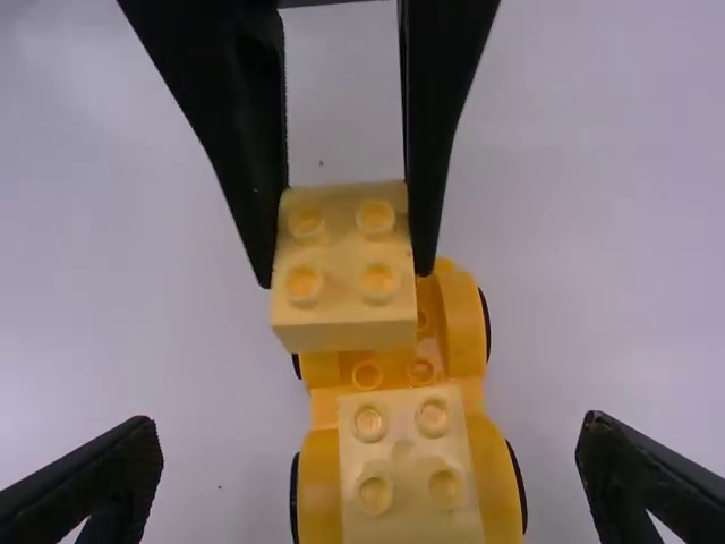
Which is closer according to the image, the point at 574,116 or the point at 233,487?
the point at 233,487

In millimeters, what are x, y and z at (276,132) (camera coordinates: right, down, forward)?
(-23, -38, 116)

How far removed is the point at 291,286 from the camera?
0.327ft

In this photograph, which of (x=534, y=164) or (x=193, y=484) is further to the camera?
(x=534, y=164)

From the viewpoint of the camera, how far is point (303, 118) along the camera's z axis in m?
0.214

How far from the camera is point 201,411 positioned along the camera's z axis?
0.502 feet

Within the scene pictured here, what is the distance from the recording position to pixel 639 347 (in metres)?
0.156

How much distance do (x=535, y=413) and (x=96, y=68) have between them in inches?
10.75

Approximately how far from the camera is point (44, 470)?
0.226 ft

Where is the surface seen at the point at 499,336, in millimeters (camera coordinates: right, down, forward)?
(49, 21, 160)

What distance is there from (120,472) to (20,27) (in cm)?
29.9

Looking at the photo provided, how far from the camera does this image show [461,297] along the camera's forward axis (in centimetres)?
12.7

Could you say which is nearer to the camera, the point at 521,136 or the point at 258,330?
the point at 258,330

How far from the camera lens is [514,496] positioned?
0.331 feet

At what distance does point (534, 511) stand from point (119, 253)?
0.595ft

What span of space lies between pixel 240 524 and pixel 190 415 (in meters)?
0.039

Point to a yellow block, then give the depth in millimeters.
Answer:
[343,265], 100 millimeters

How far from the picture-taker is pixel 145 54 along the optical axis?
0.242 metres
